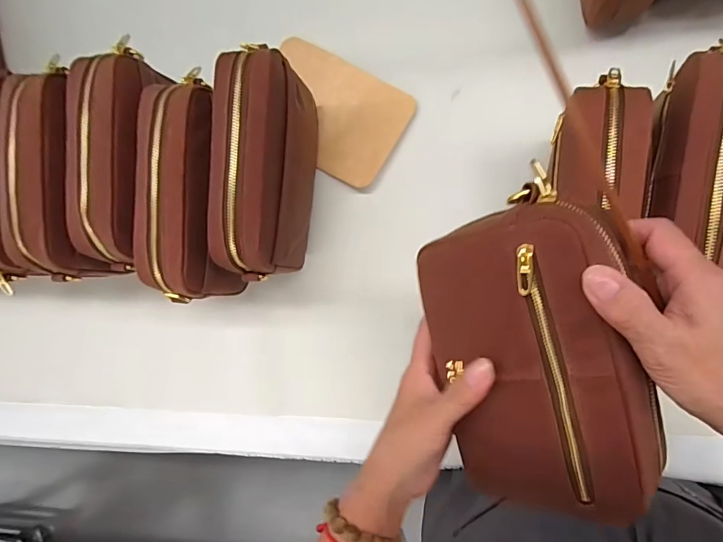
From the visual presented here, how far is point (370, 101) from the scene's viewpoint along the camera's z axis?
0.478 m

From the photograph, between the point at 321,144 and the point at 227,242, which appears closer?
the point at 227,242

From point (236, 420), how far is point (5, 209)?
0.306 meters

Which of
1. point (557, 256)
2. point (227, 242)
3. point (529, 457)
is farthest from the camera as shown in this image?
point (227, 242)

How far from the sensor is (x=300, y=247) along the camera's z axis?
0.466 m

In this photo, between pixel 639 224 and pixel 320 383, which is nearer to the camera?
pixel 639 224

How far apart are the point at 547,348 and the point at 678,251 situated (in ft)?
0.278

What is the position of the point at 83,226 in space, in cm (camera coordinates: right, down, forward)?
(-24.8, -3.9, 41.2)

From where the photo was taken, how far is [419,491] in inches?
11.65

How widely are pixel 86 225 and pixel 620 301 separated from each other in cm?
43.2

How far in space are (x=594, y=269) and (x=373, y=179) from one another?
0.960 feet

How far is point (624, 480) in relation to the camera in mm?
219

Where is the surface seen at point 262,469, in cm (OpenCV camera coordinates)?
(-45.6, 93.2, 199.5)

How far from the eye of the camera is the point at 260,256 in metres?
0.378

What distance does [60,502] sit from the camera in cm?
159.6

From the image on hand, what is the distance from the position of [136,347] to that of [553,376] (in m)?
0.504

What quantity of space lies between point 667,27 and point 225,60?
0.435 m

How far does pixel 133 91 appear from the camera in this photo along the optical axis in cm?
41.3

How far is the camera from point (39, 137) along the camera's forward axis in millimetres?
418

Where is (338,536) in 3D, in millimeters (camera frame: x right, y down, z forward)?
(-15, 178, 278)

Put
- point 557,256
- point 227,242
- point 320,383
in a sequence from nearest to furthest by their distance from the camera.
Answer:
point 557,256 → point 227,242 → point 320,383

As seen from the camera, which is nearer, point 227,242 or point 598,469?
point 598,469

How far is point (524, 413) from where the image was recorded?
0.251 m
